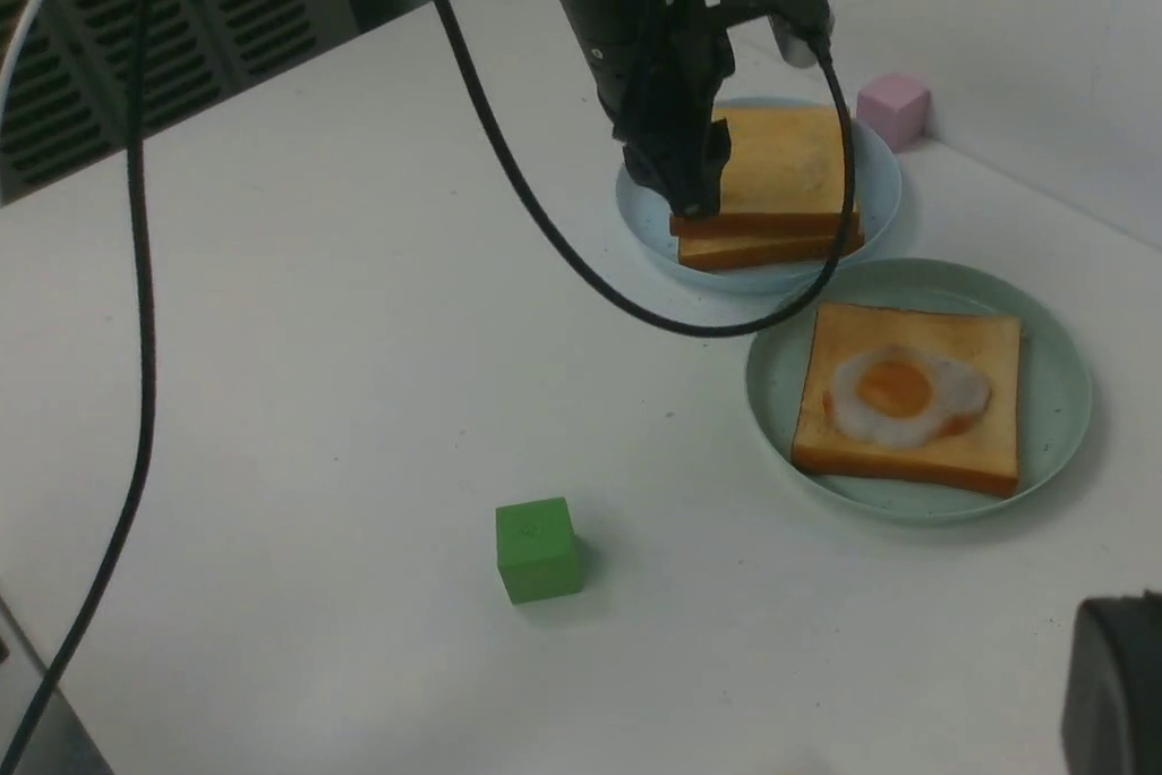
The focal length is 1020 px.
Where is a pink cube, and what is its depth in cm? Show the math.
Position in the image: (895, 98)
Edge pixels: (869, 84), (923, 129)
Span in the image = sqrt((923 - 869)**2 + (129 - 84)**2) = 70 px
Actual span ~ 4.9 cm
Distance from the camera = focal length * actual span / span in the image = 1020 * 4.9 / 70 = 71.4 cm
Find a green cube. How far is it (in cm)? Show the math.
Position in the image: (537, 556)
Edge pixels: (527, 503), (545, 597)
Span in the image = sqrt((545 - 527)**2 + (597 - 503)**2) = 96 px
Actual span ~ 4.7 cm
Distance from the camera = focal length * actual span / span in the image = 1020 * 4.7 / 96 = 49.9 cm
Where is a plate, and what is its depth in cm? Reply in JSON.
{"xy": [920, 284], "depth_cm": 62.3}
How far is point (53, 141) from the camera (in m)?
0.929
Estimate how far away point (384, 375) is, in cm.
60.5
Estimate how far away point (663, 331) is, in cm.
61.8
